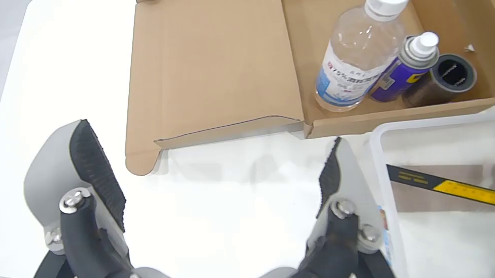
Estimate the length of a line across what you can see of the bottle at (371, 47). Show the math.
Physical span ≈ 6.4 cm
Edges: (334, 29), (393, 58)
Apparent span = √((393 - 334)² + (58 - 29)²) = 66 px
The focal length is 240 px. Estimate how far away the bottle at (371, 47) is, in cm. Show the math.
Depth = focal length × physical span / apparent span = 240 × 6.4 / 66 = 23.3 cm
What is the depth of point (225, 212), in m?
0.338
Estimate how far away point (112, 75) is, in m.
0.439
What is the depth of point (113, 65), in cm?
44.4
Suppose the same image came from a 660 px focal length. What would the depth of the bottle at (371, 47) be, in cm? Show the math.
Depth = focal length × physical span / apparent span = 660 × 6.4 / 66 = 64.0 cm
